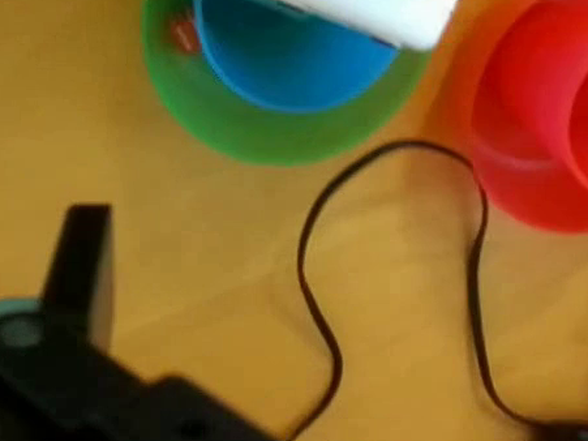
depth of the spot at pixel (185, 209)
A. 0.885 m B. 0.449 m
B
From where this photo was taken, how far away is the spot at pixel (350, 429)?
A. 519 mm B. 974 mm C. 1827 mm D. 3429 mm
A
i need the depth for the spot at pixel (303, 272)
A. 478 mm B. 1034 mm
A
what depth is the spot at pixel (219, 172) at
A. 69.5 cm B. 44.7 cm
B
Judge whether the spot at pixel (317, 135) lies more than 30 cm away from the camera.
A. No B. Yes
B
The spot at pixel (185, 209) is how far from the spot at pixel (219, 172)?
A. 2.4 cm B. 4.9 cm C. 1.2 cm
A
